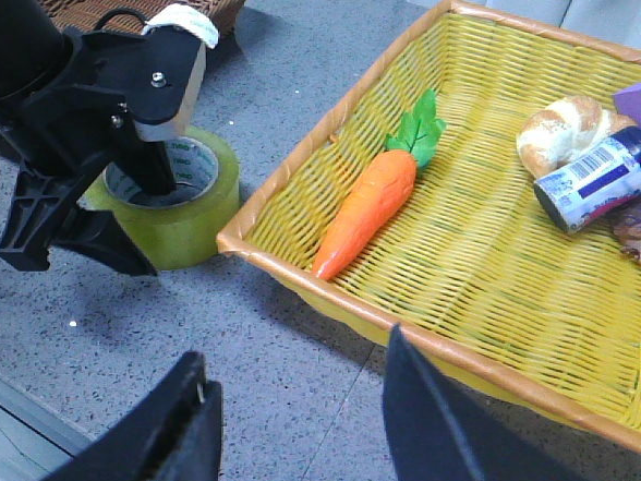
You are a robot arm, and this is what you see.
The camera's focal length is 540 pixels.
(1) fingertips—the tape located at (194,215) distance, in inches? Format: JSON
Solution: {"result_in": 10.1}
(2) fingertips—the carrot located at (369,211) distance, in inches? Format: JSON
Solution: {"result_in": 10.7}
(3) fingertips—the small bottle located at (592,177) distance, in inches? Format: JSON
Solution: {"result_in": 13.7}
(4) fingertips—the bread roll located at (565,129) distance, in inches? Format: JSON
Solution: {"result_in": 15.8}
